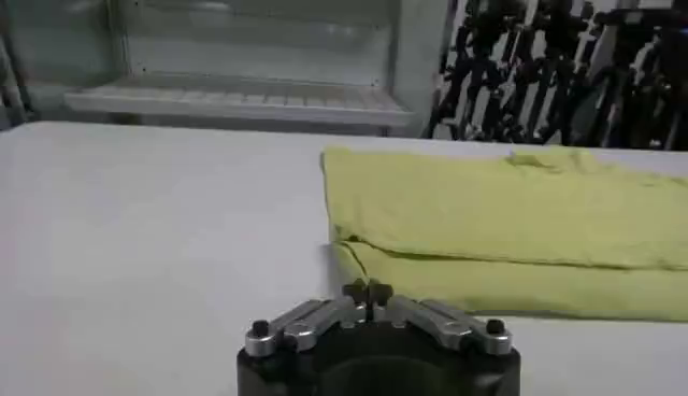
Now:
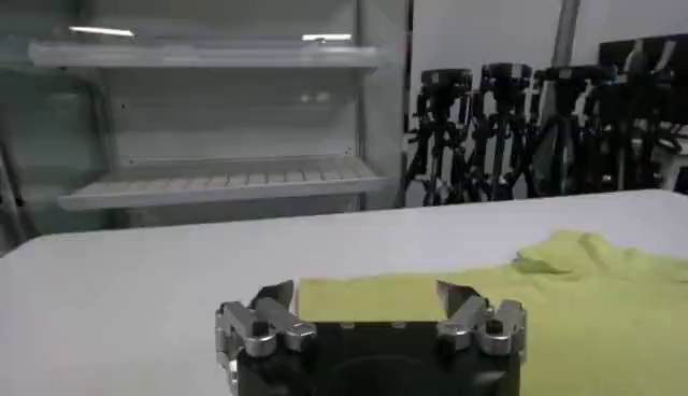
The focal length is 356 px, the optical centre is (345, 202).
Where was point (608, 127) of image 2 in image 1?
[668, 86]
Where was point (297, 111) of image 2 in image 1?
[324, 32]
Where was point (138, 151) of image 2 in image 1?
[152, 58]
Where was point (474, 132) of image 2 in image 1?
[516, 75]
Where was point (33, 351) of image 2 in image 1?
[17, 228]
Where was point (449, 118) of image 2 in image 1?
[491, 56]
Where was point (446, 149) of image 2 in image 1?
[483, 89]
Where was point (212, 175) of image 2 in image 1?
[228, 92]
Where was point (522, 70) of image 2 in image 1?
[584, 7]
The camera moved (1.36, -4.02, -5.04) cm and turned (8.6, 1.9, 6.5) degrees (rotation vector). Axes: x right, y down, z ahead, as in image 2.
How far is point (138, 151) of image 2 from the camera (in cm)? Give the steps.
In image 1: (152, 58)
Lens distortion: small
With the camera's turn undone = (152, 58) rotated by (-8.6, -1.9, -6.5) degrees = (133, 137)
Parallax in y = 137 - 151 = -14 px
Pixels from centre = 137 - 202 = -65 px
Depth = (focal length * move down - pixels from centre * move ahead) / parallax = (356 * (-4.02) - (-65) * (-5.04)) / (-14) = (-1431.12 - 327.6) / (-14) = -1758.72 / (-14) = 125.6 cm
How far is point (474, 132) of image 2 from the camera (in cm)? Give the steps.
In image 1: (516, 75)
Lens distortion: small
With the camera's turn undone = (516, 75) rotated by (-8.6, -1.9, -6.5) degrees = (483, 117)
Parallax in y = 117 - 132 = -15 px
Pixels from centre = 117 - 202 = -85 px
Depth = (focal length * move down - pixels from centre * move ahead) / parallax = (356 * (-4.02) - (-85) * (-5.04)) / (-15) = (-1431.12 - 428.4) / (-15) = -1859.52 / (-15) = 124.0 cm
